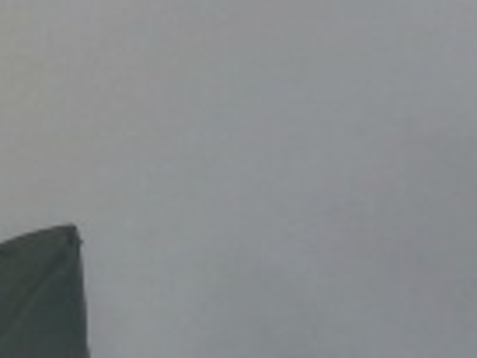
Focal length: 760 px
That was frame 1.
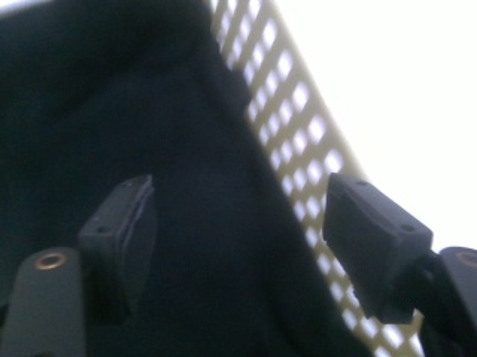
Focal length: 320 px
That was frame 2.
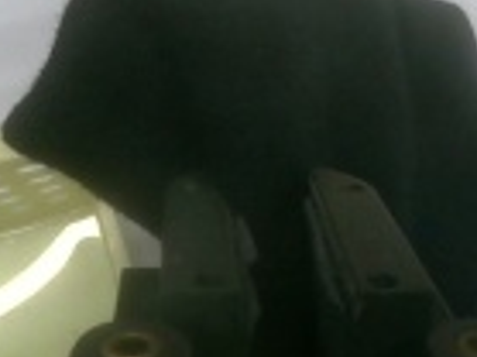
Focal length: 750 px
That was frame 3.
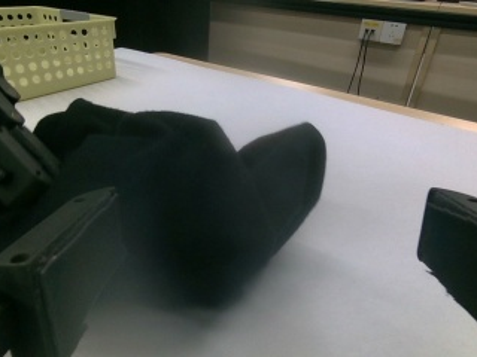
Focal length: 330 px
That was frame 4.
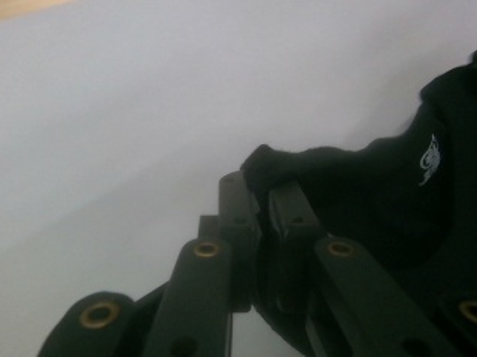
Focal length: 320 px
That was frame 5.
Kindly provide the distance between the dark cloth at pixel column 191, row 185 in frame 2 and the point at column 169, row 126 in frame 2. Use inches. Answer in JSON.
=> {"answer_in": 1.5}
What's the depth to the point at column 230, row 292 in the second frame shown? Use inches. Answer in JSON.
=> {"answer_in": 7.3}
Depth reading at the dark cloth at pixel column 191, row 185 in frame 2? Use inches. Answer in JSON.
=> {"answer_in": 7.5}
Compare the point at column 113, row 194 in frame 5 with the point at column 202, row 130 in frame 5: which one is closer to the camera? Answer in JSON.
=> {"answer": "point at column 113, row 194 in frame 5"}
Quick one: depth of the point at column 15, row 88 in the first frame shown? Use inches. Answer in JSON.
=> {"answer_in": 8.5}
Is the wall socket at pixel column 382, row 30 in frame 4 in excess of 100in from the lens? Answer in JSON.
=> {"answer": false}
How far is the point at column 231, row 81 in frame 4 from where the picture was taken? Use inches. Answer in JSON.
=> {"answer_in": 19.7}
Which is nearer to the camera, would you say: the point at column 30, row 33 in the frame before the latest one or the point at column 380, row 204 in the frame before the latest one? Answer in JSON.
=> {"answer": "point at column 380, row 204 in the frame before the latest one"}
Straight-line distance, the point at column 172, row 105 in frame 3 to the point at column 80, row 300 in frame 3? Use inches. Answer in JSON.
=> {"answer_in": 6.6}
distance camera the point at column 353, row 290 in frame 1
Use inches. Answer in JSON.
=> {"answer_in": 6.1}
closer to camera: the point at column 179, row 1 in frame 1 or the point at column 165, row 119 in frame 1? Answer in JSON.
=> {"answer": "point at column 165, row 119 in frame 1"}
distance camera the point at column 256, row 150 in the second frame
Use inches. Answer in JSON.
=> {"answer_in": 7.7}
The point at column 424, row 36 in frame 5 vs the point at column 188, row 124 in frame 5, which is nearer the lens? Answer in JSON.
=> {"answer": "point at column 188, row 124 in frame 5"}
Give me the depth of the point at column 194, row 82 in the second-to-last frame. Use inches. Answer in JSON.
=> {"answer_in": 19.2}
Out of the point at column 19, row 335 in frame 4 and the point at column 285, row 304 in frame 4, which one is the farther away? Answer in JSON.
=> {"answer": "point at column 285, row 304 in frame 4"}
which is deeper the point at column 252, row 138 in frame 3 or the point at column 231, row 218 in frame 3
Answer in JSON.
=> {"answer": "point at column 252, row 138 in frame 3"}
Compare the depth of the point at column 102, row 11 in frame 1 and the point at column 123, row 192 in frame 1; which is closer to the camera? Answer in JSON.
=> {"answer": "point at column 123, row 192 in frame 1"}
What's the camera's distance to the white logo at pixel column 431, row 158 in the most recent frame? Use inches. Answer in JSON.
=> {"answer_in": 8.0}
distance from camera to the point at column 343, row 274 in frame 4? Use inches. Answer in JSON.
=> {"answer_in": 7.5}
